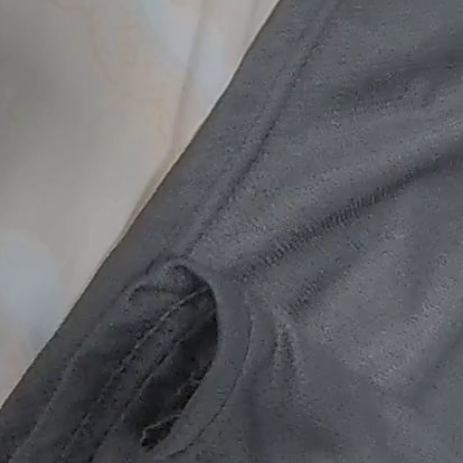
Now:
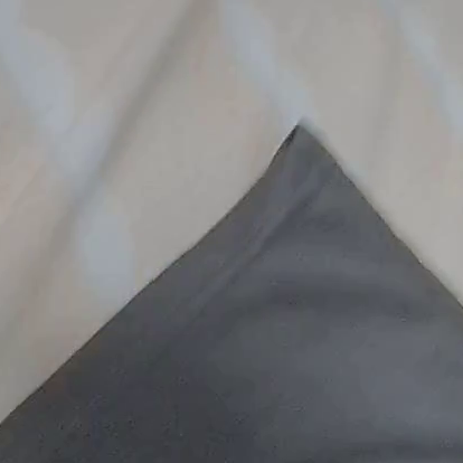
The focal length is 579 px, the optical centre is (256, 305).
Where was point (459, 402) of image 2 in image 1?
out of view
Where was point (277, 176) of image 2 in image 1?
out of view
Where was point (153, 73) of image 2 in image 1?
out of view
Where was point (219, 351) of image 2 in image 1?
out of view
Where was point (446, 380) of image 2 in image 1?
out of view
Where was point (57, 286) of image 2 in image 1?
out of view
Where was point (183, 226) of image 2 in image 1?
out of view
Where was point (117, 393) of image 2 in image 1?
out of view
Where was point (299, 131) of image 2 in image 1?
out of view
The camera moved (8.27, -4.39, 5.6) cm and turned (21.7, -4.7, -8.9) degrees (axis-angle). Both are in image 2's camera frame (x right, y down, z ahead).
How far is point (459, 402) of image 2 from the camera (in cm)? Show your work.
In image 1: out of view, so can't triangulate
Estimated depth ≈ 17.7 cm
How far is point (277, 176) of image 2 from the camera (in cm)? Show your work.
In image 1: out of view, so can't triangulate
Estimated depth ≈ 16.1 cm
